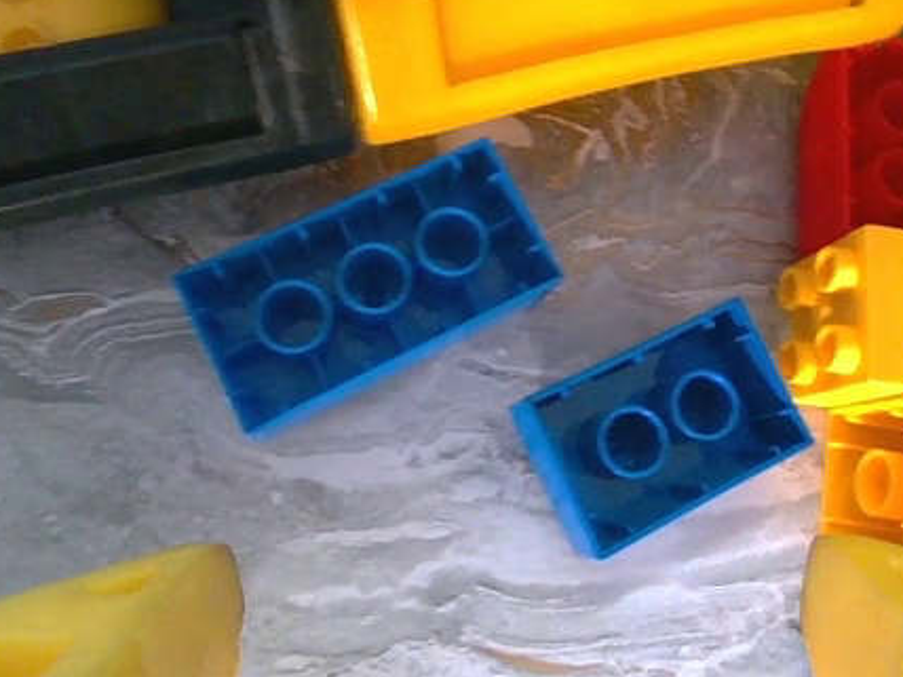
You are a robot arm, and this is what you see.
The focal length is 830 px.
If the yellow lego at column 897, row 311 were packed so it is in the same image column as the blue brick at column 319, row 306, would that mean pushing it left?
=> yes
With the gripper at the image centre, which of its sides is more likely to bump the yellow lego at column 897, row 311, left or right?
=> right
